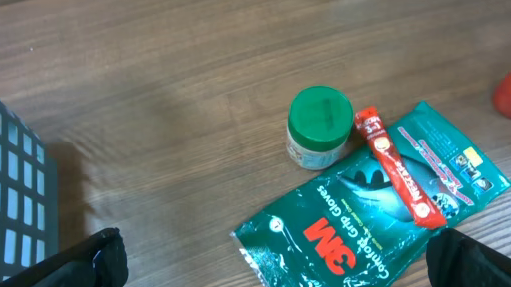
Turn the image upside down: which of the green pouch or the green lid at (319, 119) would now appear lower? the green lid
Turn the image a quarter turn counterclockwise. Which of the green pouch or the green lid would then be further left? the green lid
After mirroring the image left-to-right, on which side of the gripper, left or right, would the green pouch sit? left
